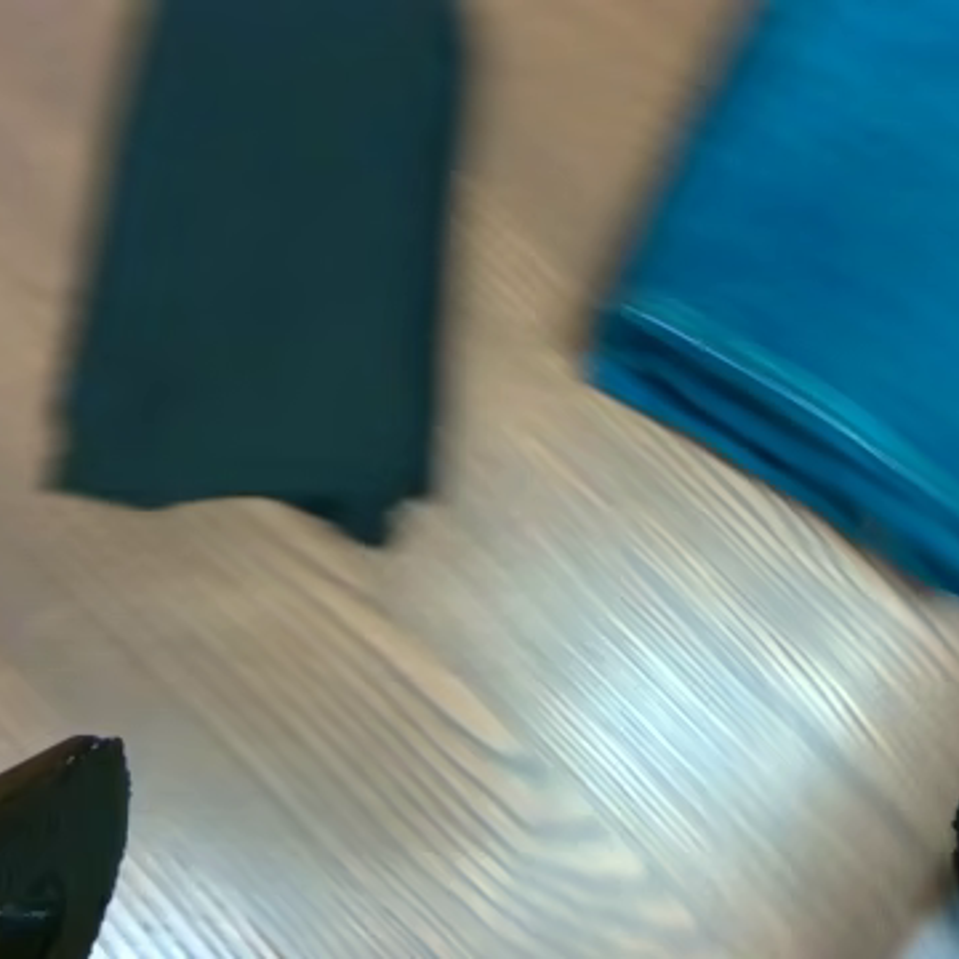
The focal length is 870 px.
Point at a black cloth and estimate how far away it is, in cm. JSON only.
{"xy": [249, 390], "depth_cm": 32.5}
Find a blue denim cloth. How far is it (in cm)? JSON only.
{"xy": [883, 297], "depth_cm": 34.4}
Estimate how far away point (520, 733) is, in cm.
35.2
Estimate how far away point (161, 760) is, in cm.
33.6
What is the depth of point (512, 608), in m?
0.362
